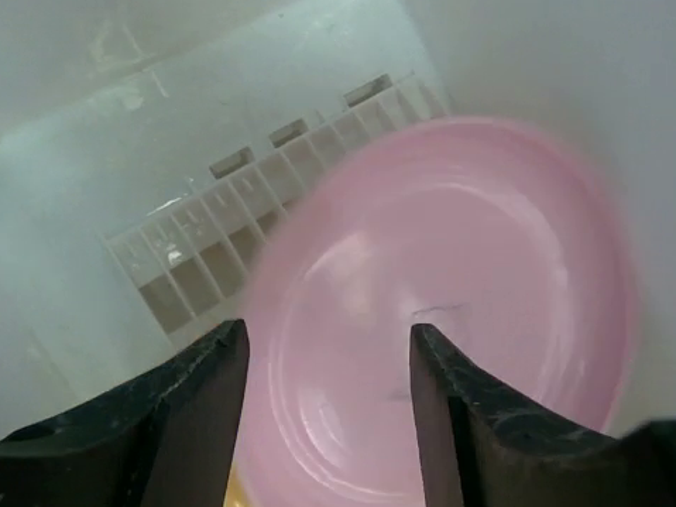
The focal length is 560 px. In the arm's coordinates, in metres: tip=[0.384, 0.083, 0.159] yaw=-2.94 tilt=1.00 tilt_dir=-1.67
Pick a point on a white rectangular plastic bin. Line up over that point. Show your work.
White rectangular plastic bin: pixel (113, 82)
Going straight down, the gripper lands at: (231, 319)
Error right in the picture: about -0.053 m
Error up in the picture: about 0.105 m
Picture right, in the arm's axes = (cos(yaw), sin(yaw)) = (cos(-2.94), sin(-2.94)) = (-0.980, -0.200)
Picture up, in the arm's axes = (-sin(yaw), cos(yaw)) = (0.200, -0.980)
Move = error right * picture right + error up * picture up = -0.053 * (-0.980, -0.200) + 0.105 * (0.200, -0.980) = (0.073, -0.092) m
New position = tip + move = (0.384, 0.083) + (0.073, -0.092) = (0.457, -0.009) m
Distance to move = sqrt(0.073^2 + (-0.092)^2) = 0.117 m
Lined up before the move (within 0.02 m)? 0.117 >= 0.02, so no
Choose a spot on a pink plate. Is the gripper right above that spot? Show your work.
Pink plate: pixel (465, 225)
Going straight down, the gripper lands at: (231, 319)
Error right in the picture: about 0.093 m
Error up in the picture: about 0.042 m
Picture right, in the arm's axes = (cos(yaw), sin(yaw)) = (cos(-2.94), sin(-2.94)) = (-0.980, -0.200)
Picture up, in the arm's axes = (-sin(yaw), cos(yaw)) = (0.200, -0.980)
Move = error right * picture right + error up * picture up = 0.093 * (-0.980, -0.200) + 0.042 * (0.200, -0.980) = (-0.083, -0.060) m
New position = tip + move = (0.384, 0.083) + (-0.083, -0.060) = (0.301, 0.023) m
Distance to move = sqrt((-0.083)^2 + (-0.060)^2) = 0.102 m
Lined up (within 0.02 m)? 0.102 >= 0.02, so no
